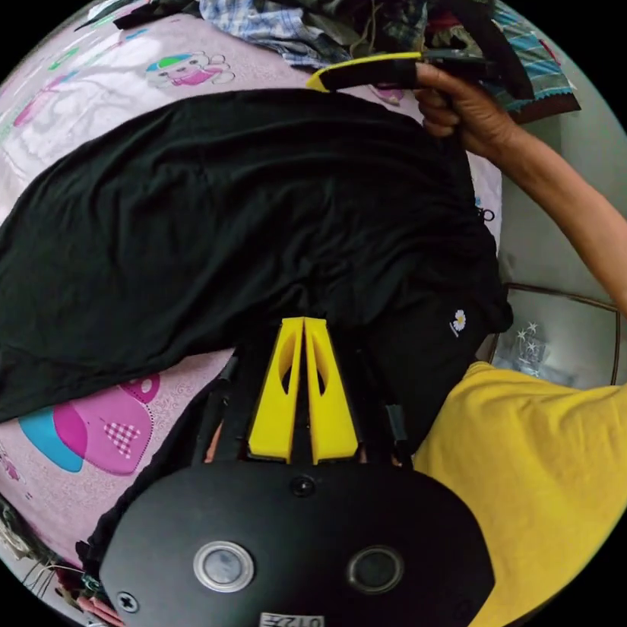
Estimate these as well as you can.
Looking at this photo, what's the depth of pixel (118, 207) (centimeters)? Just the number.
15.2
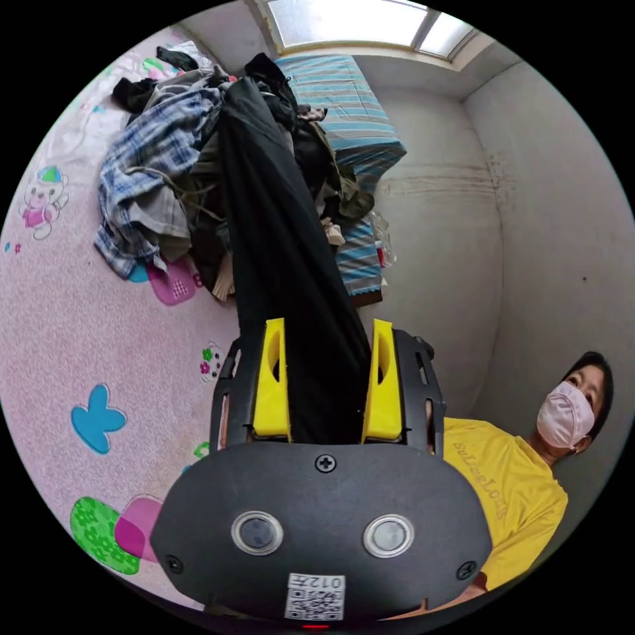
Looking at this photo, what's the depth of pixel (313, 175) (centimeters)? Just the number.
57.4
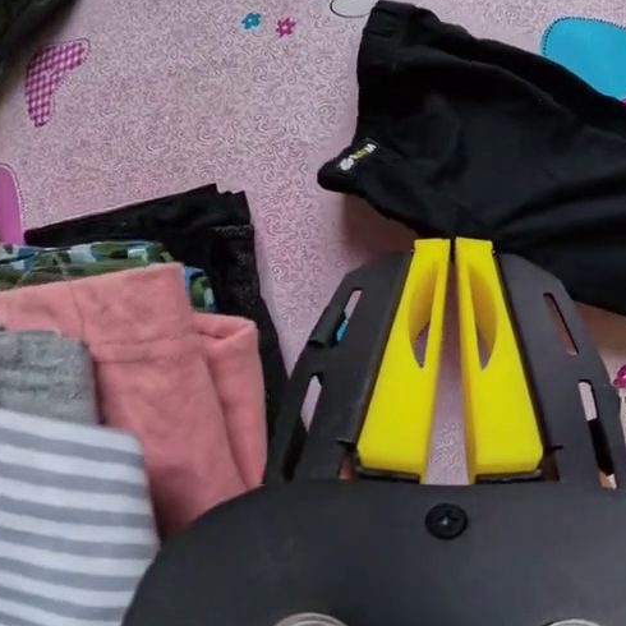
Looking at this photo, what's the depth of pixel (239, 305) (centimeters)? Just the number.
29.9
